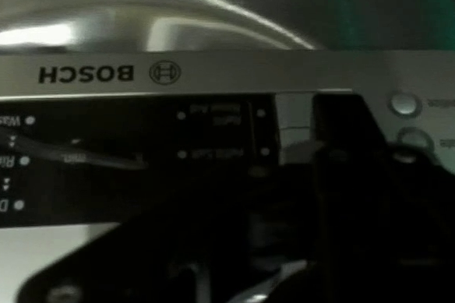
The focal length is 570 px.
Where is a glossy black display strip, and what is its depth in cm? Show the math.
Location: (105, 153)
Endpoints: (86, 99), (92, 222)
Size in pixels = √((92 − 86)² + (222 − 99)²) = 123 px
Actual size ≈ 4.4 cm
Distance = focal length × actual size ÷ size in pixels = 570 × 4.4 ÷ 123 = 20.4 cm
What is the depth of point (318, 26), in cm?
25.8
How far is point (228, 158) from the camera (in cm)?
19.5
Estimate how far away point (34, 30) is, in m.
0.24
